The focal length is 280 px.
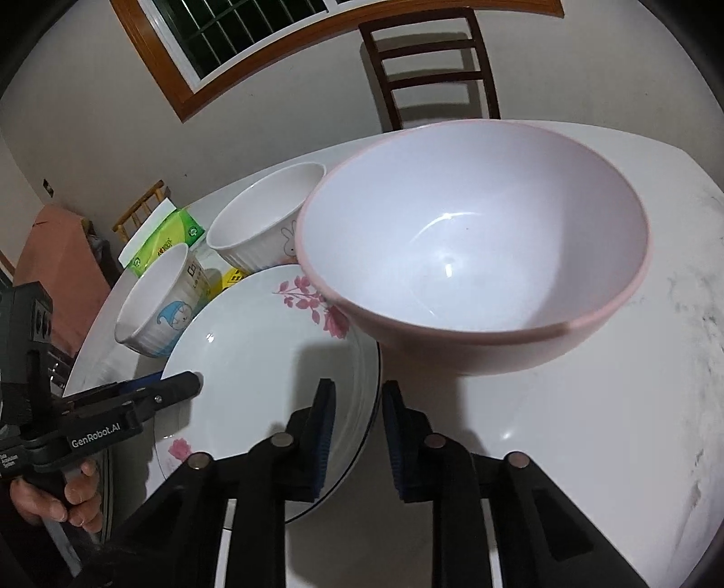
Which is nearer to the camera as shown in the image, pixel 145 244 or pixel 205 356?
pixel 205 356

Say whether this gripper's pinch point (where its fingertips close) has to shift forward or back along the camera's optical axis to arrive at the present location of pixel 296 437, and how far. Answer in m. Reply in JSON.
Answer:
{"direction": "back", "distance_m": 0.049}

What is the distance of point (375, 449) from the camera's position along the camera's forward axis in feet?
0.418

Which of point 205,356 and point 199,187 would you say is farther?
point 199,187

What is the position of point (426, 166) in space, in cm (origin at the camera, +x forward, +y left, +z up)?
(14.8, -4.2, 8.9)

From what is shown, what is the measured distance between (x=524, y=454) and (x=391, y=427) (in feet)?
0.145

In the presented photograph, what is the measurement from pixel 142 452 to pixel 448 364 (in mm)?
269

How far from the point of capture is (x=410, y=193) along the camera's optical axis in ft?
0.509

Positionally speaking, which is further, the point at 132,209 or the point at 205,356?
the point at 132,209

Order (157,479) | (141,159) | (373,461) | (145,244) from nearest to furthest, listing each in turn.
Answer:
(373,461)
(157,479)
(145,244)
(141,159)

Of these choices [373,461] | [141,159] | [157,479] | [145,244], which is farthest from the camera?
[141,159]

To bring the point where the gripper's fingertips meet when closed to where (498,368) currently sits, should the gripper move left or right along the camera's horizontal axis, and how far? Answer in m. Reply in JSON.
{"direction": "right", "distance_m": 0.043}

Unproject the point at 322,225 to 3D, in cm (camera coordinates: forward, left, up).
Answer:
(12.4, 1.6, 4.1)

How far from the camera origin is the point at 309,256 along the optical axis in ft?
0.325

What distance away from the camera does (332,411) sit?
10.3cm

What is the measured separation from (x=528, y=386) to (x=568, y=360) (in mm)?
29

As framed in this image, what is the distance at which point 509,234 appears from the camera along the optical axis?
0.501ft

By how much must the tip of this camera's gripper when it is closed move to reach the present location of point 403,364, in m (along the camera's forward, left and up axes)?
(0.021, -0.024, 0.008)

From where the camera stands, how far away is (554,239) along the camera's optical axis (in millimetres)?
129

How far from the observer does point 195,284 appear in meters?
0.207

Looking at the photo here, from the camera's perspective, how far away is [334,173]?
134 millimetres

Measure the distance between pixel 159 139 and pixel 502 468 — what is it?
1.578 meters

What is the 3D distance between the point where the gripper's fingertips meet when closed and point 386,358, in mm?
33

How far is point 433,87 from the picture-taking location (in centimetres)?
67.7

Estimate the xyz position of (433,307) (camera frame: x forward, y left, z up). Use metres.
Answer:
(0.155, -0.043, 0.003)

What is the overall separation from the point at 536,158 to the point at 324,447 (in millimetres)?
177

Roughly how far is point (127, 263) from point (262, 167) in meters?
0.893
